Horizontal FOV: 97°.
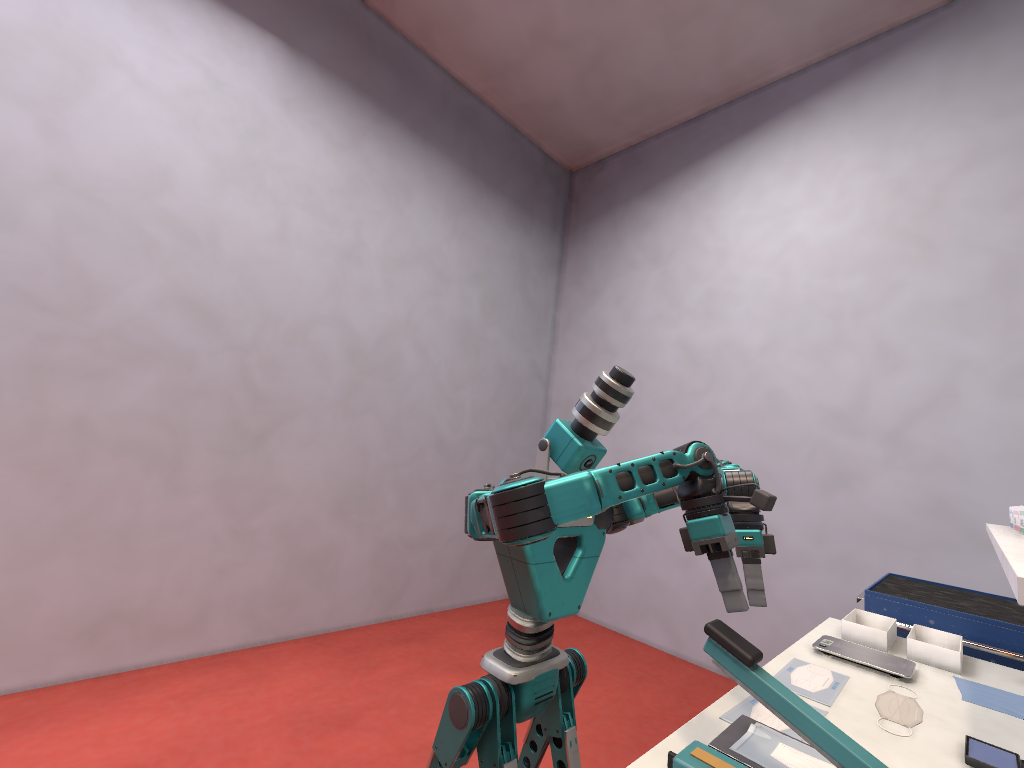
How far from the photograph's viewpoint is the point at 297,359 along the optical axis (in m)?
2.981

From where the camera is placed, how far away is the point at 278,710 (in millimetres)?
2165

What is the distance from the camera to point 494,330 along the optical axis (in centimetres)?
422.3

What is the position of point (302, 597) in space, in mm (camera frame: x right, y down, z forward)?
(-1363, 1389, 2961)

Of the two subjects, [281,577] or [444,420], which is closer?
[281,577]

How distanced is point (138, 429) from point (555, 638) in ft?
9.922

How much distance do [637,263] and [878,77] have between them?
79.13 inches

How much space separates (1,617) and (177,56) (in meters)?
2.975

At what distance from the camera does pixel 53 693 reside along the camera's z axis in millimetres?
2098

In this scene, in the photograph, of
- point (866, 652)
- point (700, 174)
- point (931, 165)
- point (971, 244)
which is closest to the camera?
point (866, 652)

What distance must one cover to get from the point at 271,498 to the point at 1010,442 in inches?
163.85

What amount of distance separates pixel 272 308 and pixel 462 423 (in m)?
1.718

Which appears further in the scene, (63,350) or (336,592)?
(336,592)

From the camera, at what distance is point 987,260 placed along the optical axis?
8.449 ft

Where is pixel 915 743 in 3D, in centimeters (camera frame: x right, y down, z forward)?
(78.6, 70.1, 88.7)

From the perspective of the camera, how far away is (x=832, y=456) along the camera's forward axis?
2.912m

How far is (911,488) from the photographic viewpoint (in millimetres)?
2619

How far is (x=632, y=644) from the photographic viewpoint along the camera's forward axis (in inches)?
137.14

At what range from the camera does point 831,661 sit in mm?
1264

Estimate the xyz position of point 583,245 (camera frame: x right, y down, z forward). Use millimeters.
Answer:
(749, -1451, 4766)

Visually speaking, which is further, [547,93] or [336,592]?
[547,93]

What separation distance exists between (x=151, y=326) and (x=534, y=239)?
3304mm

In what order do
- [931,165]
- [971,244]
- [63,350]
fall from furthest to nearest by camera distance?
[931,165] > [971,244] > [63,350]
